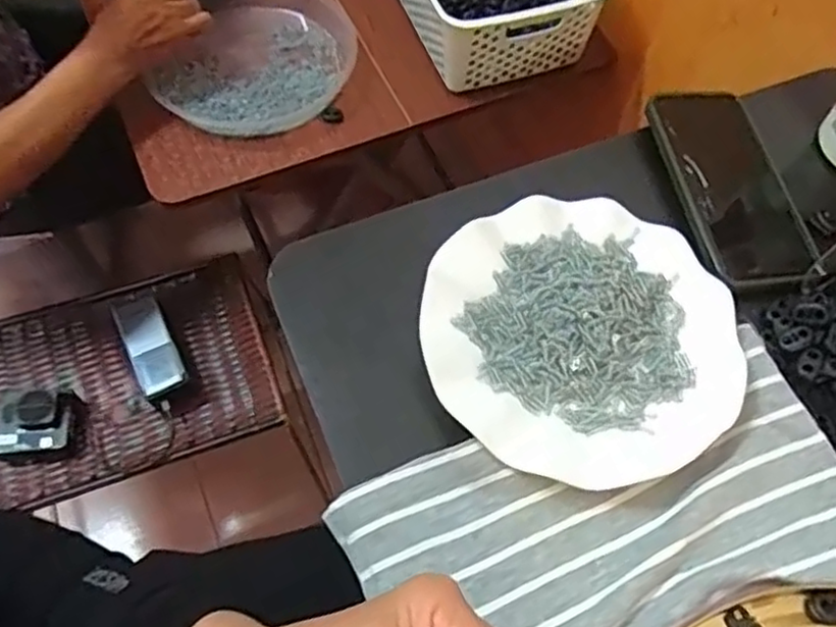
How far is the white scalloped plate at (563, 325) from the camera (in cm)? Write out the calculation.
Edge pixels: (419, 343), (740, 343)
Actual span ≈ 19.1 cm
Span in pixels = 740 - 419 = 321 px
Focal length ≈ 700 px
Distance = focal length × actual span / span in pixels = 700 × 19.1 / 321 = 41.7 cm
